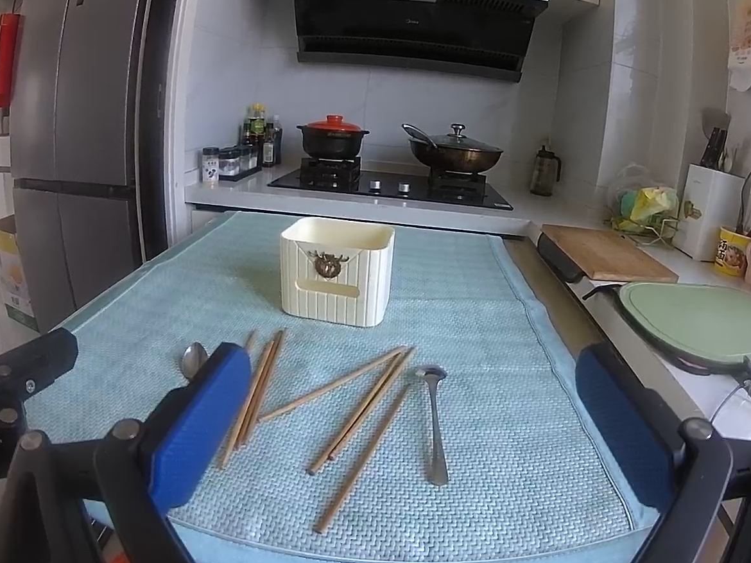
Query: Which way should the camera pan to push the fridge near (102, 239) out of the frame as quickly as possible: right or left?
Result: right
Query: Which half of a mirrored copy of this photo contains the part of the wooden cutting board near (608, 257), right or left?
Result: left
